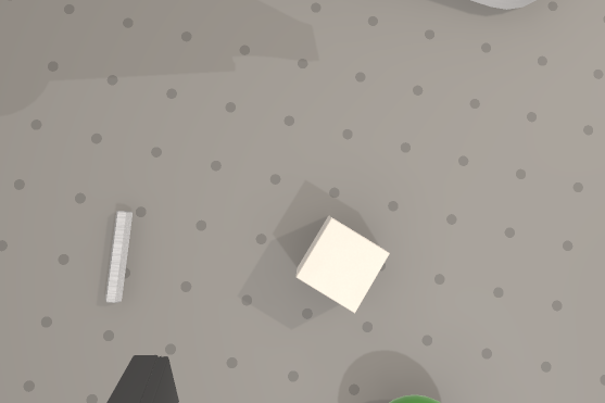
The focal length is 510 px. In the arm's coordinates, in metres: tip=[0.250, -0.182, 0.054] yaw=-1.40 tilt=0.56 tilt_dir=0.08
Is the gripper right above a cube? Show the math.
Cube: pixel (341, 264)
Going straight down, the gripper lands at: (346, 272)
Offset right in the picture ≈ -0.001 m
Offset up in the picture ≈ 0.003 m
Picture right, in the arm's axes = (cos(yaw), sin(yaw)) = (cos(-1.40), sin(-1.40)) = (0.170, -0.985)
Picture up, in the arm's axes = (-sin(yaw), cos(yaw)) = (0.985, 0.170)
Move = offset right × picture right + offset up × picture up = -0.001 × (0.170, -0.985) + 0.003 × (0.985, 0.170) = (0.003, 0.001) m
Target = tip + move = (0.250, -0.182) + (0.003, 0.001) = (0.253, -0.181) m
Length of the move = √(0.003² + 0.001²) = 0.003 m
Lined up (within 0.02 m)? 0.003 < 0.02, so yes
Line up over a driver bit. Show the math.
Driver bit: pixel (118, 256)
Going straight down, the gripper lands at: (346, 272)
Offset right in the picture ≈ -0.096 m
Offset up in the picture ≈ 0.006 m
Picture right, in the arm's axes = (cos(yaw), sin(yaw)) = (cos(-1.40), sin(-1.40)) = (0.170, -0.985)
Picture up, in the arm's axes = (-sin(yaw), cos(yaw)) = (0.985, 0.170)
Move = offset right × picture right + offset up × picture up = -0.096 × (0.170, -0.985) + 0.006 × (0.985, 0.170) = (-0.010, 0.096) m
Target = tip + move = (0.250, -0.182) + (-0.010, 0.096) = (0.240, -0.086) m
Length of the move = √((-0.010)² + 0.096²) = 0.097 m
Lined up to begin with (within 0.02 m)? 0.097 ≥ 0.02, so no
